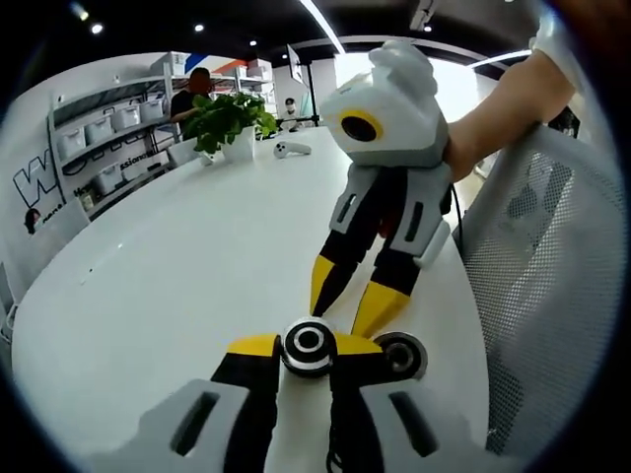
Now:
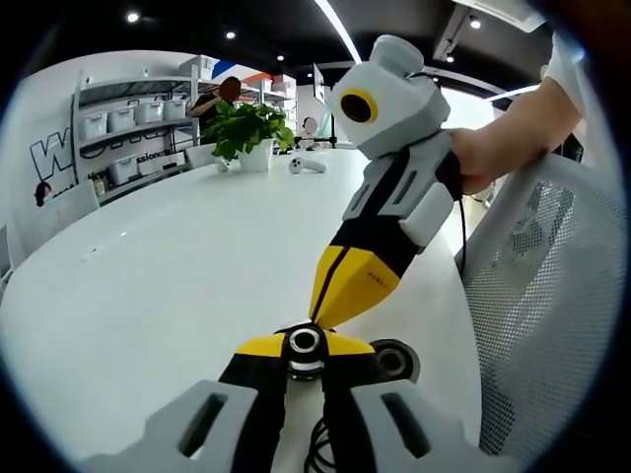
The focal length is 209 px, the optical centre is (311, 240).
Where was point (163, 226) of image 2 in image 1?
[154, 233]
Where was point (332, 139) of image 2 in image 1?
[315, 117]
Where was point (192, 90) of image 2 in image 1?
[167, 87]
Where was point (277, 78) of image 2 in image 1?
[252, 63]
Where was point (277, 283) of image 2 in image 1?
[276, 281]
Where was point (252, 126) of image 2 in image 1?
[232, 116]
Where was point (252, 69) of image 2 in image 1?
[225, 58]
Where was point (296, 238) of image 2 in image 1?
[289, 230]
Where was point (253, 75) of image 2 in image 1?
[227, 63]
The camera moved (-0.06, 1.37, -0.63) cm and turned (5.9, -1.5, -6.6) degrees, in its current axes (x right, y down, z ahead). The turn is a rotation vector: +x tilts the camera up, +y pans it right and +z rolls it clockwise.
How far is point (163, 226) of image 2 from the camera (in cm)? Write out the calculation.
In image 1: (154, 233)
Lens distortion: too large to triangulate
Depth ≈ 33.2 cm
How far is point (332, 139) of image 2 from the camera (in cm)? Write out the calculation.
In image 1: (315, 117)
Lens distortion: too large to triangulate
Depth ≈ 191.1 cm
